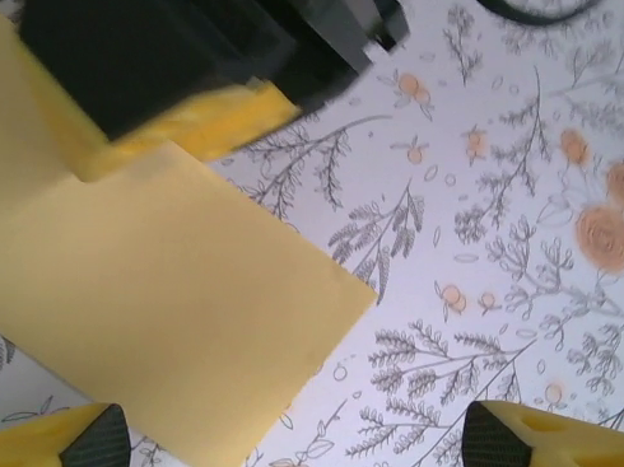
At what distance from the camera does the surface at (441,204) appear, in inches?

It's roughly 10.1 in from the lens.

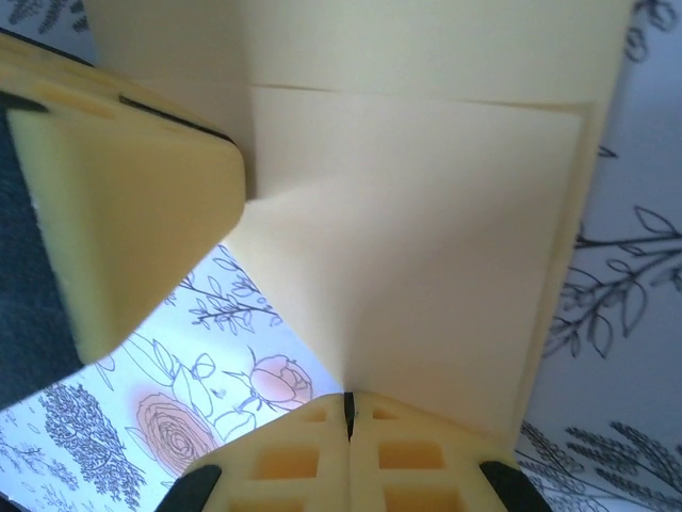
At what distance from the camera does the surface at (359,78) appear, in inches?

It's roughly 2.7 in from the lens.

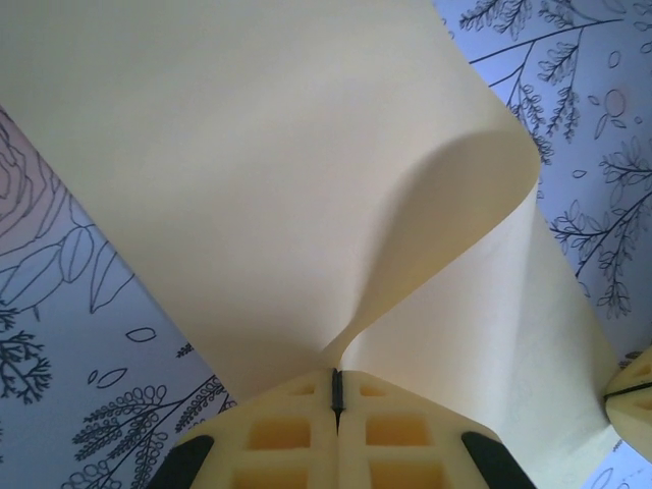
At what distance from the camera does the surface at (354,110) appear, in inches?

It's roughly 3.8 in from the lens.

